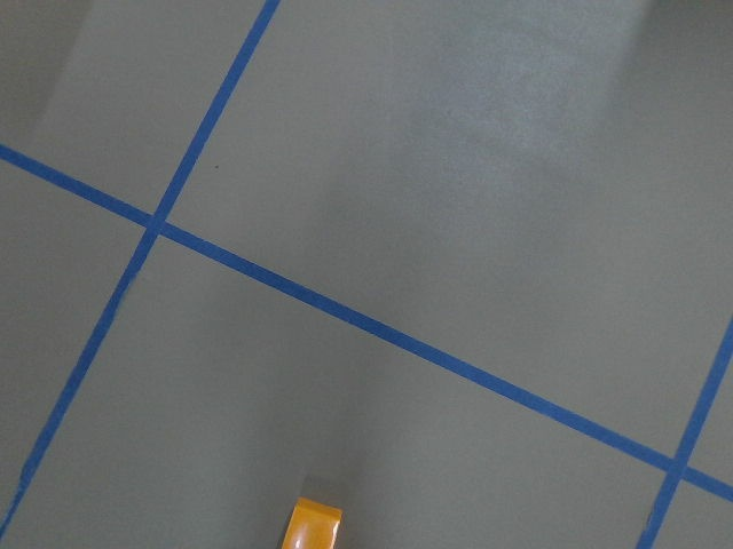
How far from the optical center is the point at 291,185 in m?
0.382

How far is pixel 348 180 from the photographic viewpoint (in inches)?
15.03

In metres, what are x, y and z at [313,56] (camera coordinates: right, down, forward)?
(-0.040, -0.160, 0.391)

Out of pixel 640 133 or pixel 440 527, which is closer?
pixel 440 527

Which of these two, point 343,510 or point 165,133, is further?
point 165,133

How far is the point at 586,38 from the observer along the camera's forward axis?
38.9 centimetres

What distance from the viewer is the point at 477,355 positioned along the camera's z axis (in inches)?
14.49

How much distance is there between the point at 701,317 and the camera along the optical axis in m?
0.368

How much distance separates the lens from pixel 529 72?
387 millimetres

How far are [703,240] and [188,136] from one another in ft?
1.235

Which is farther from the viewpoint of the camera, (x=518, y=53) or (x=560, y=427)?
(x=518, y=53)

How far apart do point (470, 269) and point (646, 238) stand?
0.415 ft

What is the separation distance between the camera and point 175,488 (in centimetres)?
36.3

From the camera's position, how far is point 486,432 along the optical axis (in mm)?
363

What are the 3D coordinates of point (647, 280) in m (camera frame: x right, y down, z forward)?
(0.196, 0.006, 0.371)

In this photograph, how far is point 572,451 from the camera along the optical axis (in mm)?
361

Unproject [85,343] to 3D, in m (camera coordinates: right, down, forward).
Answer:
(-0.199, 0.050, 0.373)

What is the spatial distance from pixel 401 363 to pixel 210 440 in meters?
0.143

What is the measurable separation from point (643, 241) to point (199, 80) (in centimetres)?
34.1

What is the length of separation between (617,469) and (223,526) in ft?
0.888

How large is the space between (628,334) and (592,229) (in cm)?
7.7
